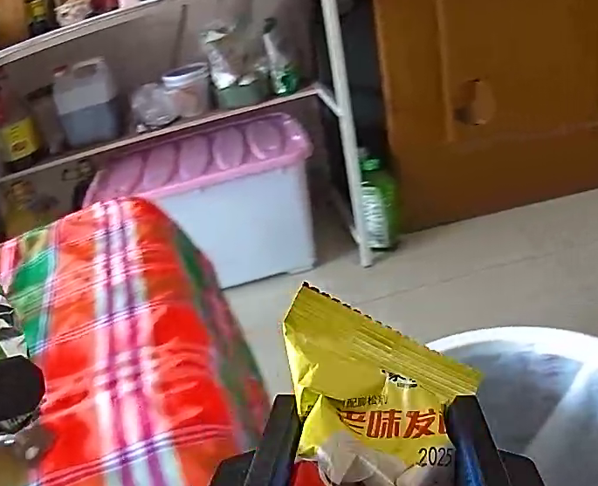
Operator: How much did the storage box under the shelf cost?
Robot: The photo can't tell me what the box cost.
Operator: In terms of distance from the camera, does the spot at pixel (99, 454) exceed the spot at pixel (484, 200)?
Robot: Nope.
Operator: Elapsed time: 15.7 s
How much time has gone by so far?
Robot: 15.7 seconds
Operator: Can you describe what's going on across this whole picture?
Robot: Black gripper jaws hold a shiny packet in the foreground, next to a bright plaid cloth and the rim of a round metallic-looking surface. Behind them, a metal-framed rack holds bottles, jugs and tubs, with a lidded storage box beneath it. A brown wooden panel or door stands on the right above a pale tiled floor.
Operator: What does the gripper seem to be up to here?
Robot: Holding or moving a small packet
Operator: What's the distance to the spot at pixel (580, 154) from the camera position?
Robot: 1348 millimeters.
Operator: Now determine: the spot at pixel (463, 52) or the white bin seen at (585, 435), which is farther from the camera?
Robot: The spot at pixel (463, 52).
Operator: What is the depth value of the spot at pixel (145, 182)?
Robot: 1171 millimeters.
